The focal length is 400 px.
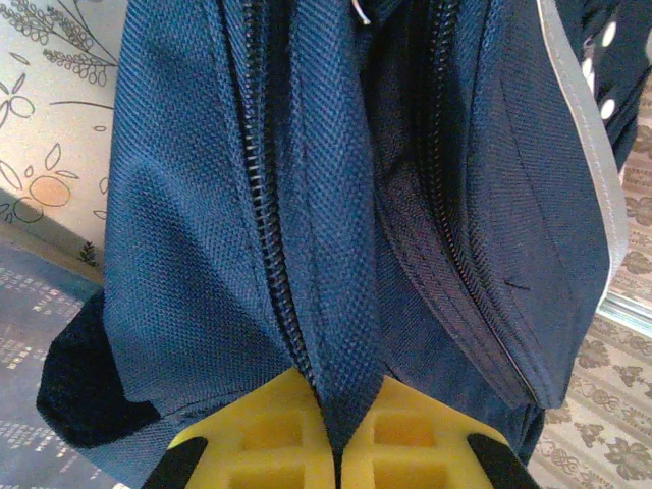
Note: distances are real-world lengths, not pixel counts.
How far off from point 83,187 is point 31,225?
0.074ft

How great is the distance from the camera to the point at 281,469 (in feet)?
0.190

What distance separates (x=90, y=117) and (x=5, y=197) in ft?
0.133

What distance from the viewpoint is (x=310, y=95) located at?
66 millimetres

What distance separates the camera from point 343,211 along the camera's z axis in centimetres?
6.7

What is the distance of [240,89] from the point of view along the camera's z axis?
69 mm

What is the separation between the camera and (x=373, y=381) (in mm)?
70

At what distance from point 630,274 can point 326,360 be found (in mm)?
898

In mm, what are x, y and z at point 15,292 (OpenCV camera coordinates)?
(-118, 18, 147)

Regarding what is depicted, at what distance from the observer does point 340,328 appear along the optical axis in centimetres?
6.9

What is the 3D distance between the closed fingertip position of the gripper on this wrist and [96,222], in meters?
0.126

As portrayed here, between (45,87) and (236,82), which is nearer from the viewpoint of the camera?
(236,82)

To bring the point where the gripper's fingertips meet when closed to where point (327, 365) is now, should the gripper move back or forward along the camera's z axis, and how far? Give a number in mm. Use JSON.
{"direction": "back", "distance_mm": 23}

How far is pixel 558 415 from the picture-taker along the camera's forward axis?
2.504 feet

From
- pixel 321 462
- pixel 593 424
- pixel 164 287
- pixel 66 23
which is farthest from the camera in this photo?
pixel 593 424

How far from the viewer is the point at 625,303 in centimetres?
81.4

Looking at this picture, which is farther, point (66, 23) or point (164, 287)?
point (66, 23)

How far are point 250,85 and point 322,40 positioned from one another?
14 millimetres

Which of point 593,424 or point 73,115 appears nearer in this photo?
point 73,115

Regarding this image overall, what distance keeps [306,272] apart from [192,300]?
3.9 cm

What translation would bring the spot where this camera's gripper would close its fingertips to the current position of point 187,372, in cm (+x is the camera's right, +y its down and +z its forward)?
(-3.8, -0.2, 0.8)

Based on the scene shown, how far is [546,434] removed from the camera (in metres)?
0.751

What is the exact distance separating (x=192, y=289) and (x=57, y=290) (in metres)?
0.099

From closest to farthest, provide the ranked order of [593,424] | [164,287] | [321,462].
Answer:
[321,462], [164,287], [593,424]

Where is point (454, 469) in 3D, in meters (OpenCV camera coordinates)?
(0.018, 0.032, 0.055)

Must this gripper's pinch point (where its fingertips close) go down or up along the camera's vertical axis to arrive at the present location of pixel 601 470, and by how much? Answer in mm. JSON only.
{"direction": "down", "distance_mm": 359}

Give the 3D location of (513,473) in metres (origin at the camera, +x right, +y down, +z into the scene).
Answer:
(0.025, 0.031, 0.053)
